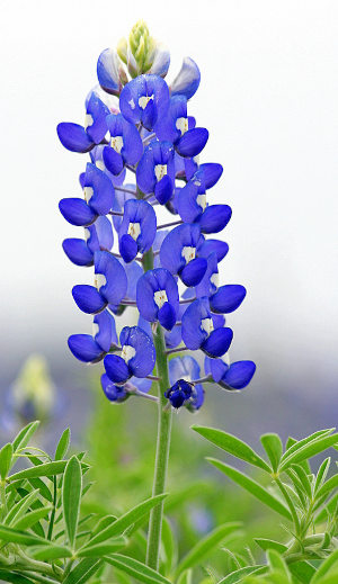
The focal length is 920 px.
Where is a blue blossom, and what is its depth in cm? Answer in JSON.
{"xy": [136, 228], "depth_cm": 23.4}
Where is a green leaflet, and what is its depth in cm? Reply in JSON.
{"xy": [126, 520], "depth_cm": 19.5}
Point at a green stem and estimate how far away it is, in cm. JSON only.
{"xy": [161, 437], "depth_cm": 22.7}
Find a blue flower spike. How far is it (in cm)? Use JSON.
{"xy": [149, 246], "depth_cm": 23.6}
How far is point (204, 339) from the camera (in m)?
0.239
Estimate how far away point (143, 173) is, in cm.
23.5
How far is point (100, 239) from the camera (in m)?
0.254
